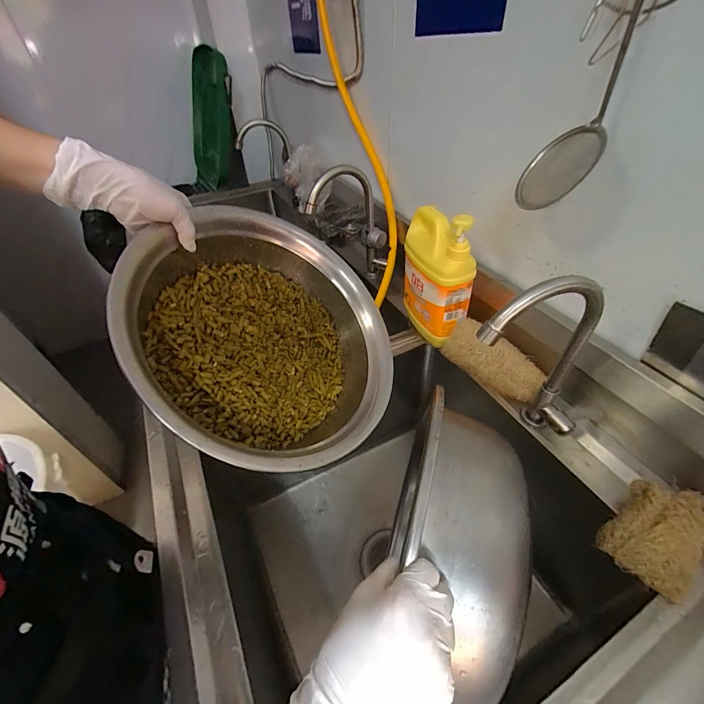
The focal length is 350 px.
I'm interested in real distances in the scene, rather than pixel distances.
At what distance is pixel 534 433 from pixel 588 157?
35.6 centimetres

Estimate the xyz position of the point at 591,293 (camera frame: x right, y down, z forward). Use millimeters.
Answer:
(236, -57, 343)

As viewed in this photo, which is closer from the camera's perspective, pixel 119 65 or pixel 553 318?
pixel 553 318

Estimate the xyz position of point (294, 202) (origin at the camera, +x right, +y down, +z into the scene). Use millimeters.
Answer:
(-175, -456, 1061)

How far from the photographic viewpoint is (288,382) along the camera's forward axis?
491 mm

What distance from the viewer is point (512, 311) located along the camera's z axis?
0.343 metres

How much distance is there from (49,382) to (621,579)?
1.399 meters

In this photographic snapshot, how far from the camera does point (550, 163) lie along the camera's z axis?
426 mm

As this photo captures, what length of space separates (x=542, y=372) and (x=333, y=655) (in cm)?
46.3

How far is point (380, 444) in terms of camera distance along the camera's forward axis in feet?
2.616

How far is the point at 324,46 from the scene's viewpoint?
0.839m

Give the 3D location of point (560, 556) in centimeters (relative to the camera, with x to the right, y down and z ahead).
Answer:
(35.6, 35.1, 59.5)

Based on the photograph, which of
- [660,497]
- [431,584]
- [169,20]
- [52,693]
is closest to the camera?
[431,584]

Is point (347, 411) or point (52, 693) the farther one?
point (347, 411)

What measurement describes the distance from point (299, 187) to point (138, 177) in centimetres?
75.5

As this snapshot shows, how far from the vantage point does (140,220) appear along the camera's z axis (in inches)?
14.91

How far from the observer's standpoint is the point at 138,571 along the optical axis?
0.444 meters

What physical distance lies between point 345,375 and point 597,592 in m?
0.522

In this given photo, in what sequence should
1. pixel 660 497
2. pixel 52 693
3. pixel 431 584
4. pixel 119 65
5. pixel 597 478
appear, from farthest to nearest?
pixel 119 65 → pixel 597 478 → pixel 660 497 → pixel 52 693 → pixel 431 584

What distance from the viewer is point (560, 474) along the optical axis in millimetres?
605

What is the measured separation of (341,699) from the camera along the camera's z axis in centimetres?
21.4

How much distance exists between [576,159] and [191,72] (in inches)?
68.80

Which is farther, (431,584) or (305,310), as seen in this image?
(305,310)
